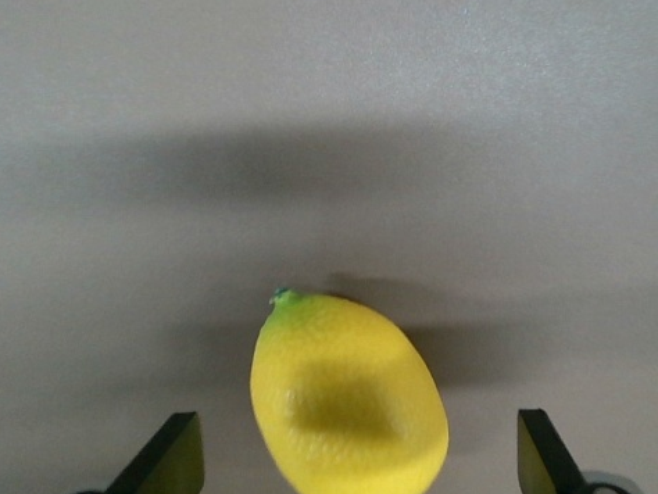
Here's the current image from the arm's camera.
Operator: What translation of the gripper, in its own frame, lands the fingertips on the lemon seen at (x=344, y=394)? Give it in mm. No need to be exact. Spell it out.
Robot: Left by six millimetres, up by zero millimetres and forward by sixteen millimetres.
